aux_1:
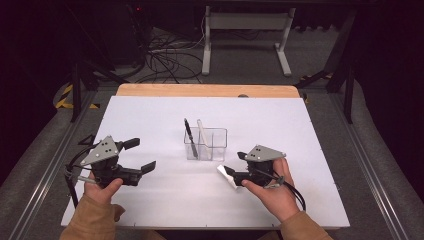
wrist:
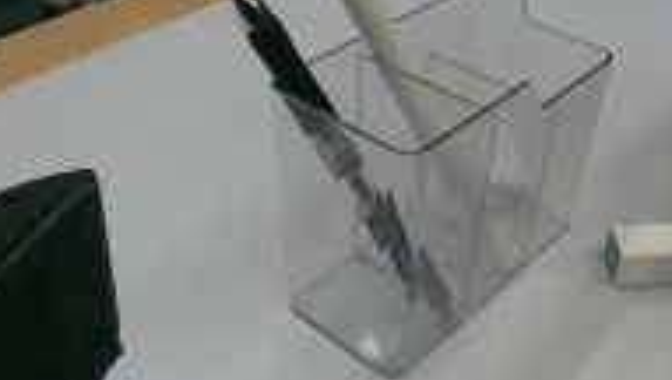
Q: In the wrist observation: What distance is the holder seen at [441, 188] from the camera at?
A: 23.4 cm
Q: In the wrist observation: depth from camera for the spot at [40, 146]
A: 40.5 cm
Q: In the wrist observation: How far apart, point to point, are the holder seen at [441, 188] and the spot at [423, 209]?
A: 0.9 cm
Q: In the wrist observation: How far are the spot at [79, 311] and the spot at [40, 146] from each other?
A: 33.7 cm
